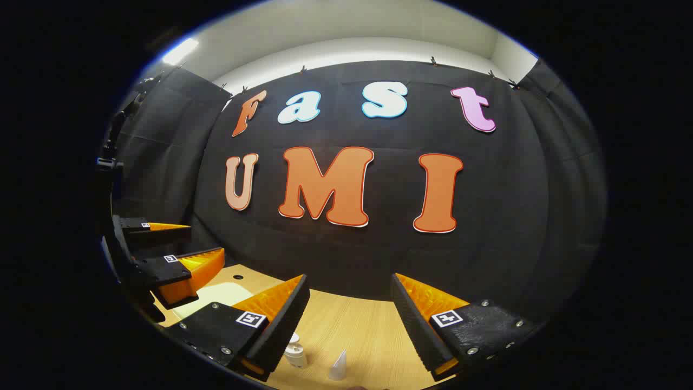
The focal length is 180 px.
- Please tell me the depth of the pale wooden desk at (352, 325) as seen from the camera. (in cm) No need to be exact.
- It's 44 centimeters away.
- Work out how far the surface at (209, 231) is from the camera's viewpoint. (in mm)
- Roughly 810 millimeters.
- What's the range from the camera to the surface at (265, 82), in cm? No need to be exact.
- The depth is 79 centimeters.
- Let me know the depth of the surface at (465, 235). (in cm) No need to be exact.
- About 50 centimeters.
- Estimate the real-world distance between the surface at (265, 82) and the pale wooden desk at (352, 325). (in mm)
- I get 1515 millimeters.
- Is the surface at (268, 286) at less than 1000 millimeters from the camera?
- yes
